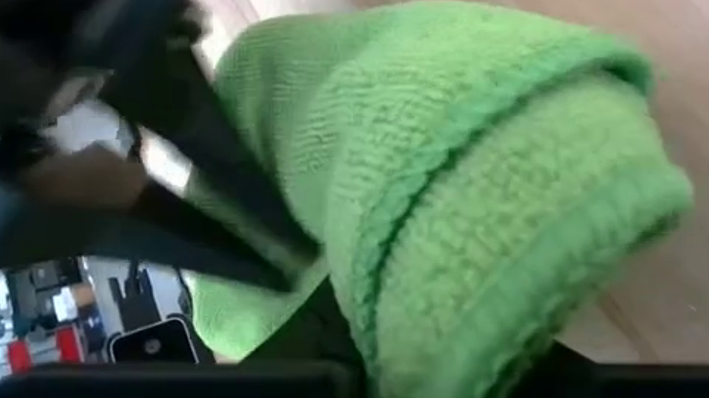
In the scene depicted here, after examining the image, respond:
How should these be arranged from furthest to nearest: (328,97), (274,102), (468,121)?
1. (274,102)
2. (328,97)
3. (468,121)

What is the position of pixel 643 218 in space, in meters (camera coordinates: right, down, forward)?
(0.036, 0.002, 0.061)

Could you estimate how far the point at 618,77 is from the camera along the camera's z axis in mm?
73

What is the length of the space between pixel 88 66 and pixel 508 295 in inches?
4.26

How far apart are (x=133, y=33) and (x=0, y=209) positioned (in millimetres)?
52

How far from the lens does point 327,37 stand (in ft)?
0.348

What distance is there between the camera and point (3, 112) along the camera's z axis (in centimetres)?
9.6

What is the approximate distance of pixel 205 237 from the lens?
132mm

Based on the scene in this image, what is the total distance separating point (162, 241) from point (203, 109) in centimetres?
3.8

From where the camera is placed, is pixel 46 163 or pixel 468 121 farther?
pixel 46 163

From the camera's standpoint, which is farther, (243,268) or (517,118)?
(243,268)

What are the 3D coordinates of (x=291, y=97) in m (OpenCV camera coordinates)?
(-0.015, -0.024, 0.113)

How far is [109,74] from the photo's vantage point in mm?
116

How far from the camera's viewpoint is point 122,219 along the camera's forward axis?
0.119m

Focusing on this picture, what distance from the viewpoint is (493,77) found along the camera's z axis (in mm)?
69

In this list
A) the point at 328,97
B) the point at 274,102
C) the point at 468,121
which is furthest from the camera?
the point at 274,102

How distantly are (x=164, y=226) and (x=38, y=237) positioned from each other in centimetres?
2.9

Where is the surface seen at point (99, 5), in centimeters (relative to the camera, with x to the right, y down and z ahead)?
(-6.1, -4.6, 10.9)

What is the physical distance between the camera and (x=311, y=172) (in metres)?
0.103

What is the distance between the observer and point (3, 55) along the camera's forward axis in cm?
9.5

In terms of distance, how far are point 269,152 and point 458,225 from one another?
0.072 metres
